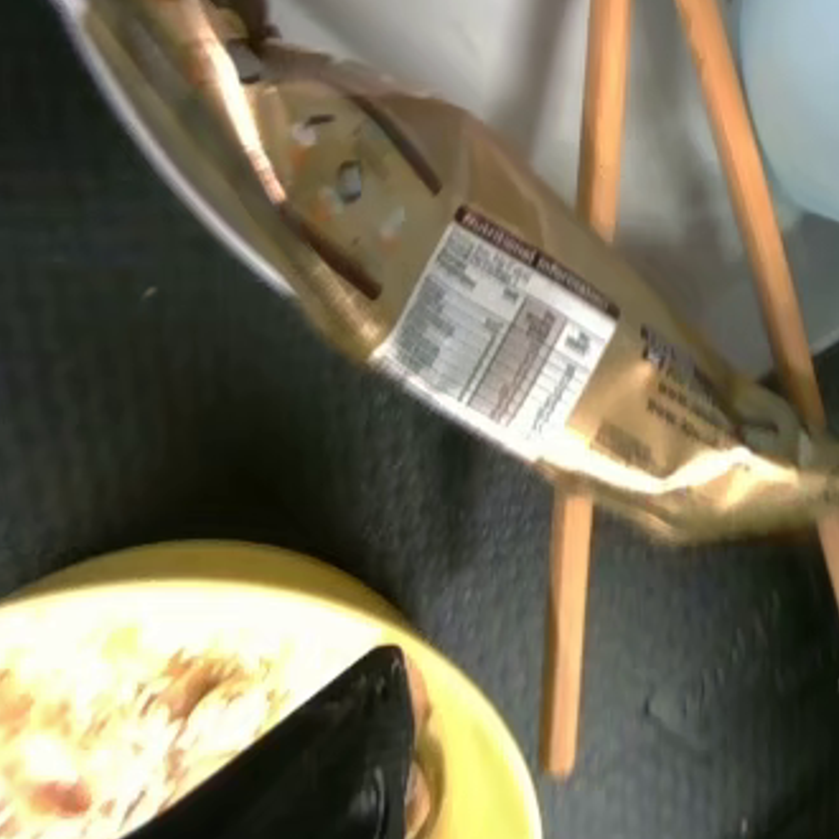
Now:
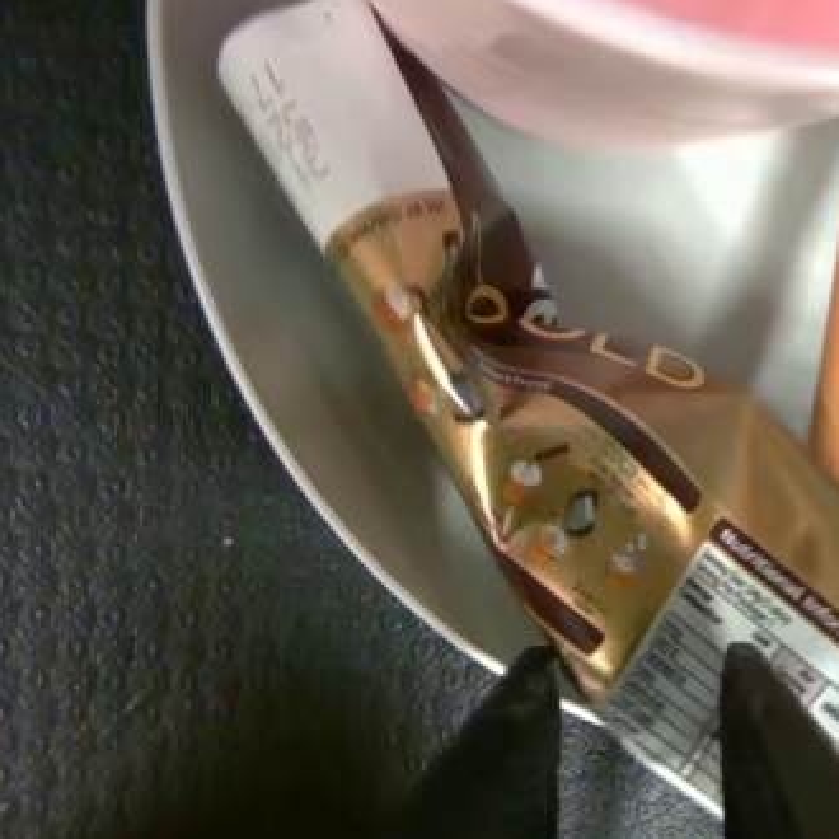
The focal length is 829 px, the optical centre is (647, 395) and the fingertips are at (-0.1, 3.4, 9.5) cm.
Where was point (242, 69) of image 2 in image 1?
out of view
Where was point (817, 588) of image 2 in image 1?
[544, 250]
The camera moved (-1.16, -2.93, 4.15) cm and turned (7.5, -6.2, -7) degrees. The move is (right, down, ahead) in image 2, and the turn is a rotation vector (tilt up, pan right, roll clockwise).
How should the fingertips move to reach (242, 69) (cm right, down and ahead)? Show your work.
Match in image 1: out of view, so can't triangulate
Depth ~ 9.1 cm
Right of the camera = (x - centre x) * depth / focal length = (242 - 647) * 9.1 / 829 = -4.4 cm
Down from the camera = (y - centre y) * depth / focal length = (69 - 395) * 9.1 / 829 = -3.6 cm
Offset = (right, down, depth) - fingertips = (-4.4, -3.6, 9.1) - (-0.1, 3.4, 9.5) = (-4.3, -7.0, -0.4) cm
Between the fingers? no
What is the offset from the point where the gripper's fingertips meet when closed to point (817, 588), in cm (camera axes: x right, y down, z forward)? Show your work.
Match in image 1: (544, 250)
Lens distortion: small
With the camera's turn undone = (544, 250) rotated by (-7.5, 6.2, 7) degrees = (646, 355)
Disparity in y = 355 - 588 = -233 px
Pixels from centre = 355 - 395 = -40 px
Depth = (focal length * move down - pixels from centre * move ahead) / disparity = (829 * (-2.93) - (-40) * 4.15) / (-233) = (-2428.97 - (-166)) / (-233) = -2262.97 / (-233) = 9.7 cm
Right of the camera = (x - centre x) * depth / focal length = (817 - 647) * 9.7 / 829 = 2.0 cm
Down from the camera = (y - centre y) * depth / focal length = (588 - 395) * 9.7 / 829 = 2.3 cm
Offset = (right, down, depth) - fingertips = (2.0, 2.3, 9.7) - (-0.1, 3.4, 9.5) = (2.1, -1.1, 0.2) cm
Between the fingers? maybe
